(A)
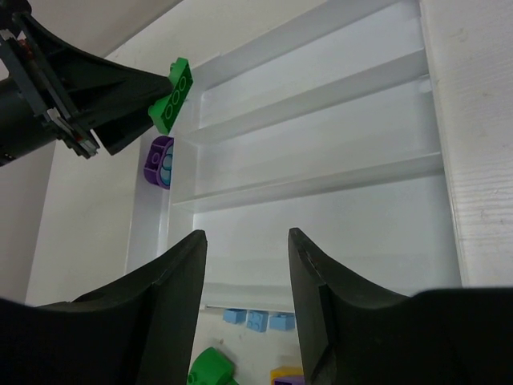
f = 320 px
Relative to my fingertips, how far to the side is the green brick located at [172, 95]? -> 69 millimetres left
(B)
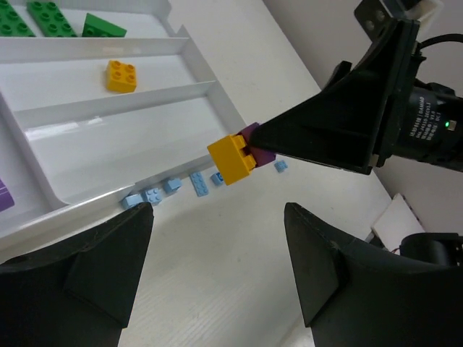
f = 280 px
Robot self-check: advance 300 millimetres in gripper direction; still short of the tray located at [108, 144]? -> no
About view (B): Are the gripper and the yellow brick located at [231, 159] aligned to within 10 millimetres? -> no
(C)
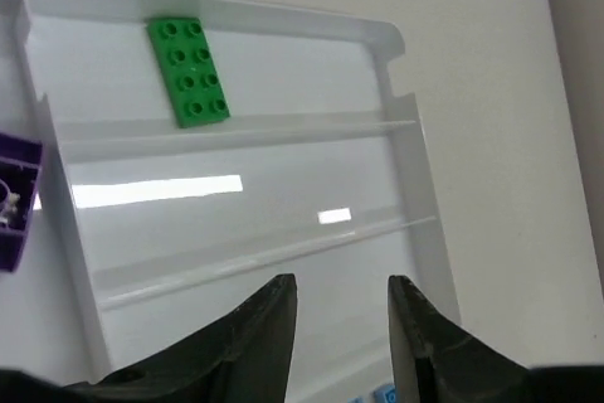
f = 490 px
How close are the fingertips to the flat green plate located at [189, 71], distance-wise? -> 212 millimetres
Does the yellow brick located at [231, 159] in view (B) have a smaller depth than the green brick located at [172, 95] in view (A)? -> yes
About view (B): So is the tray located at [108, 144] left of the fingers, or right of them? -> left
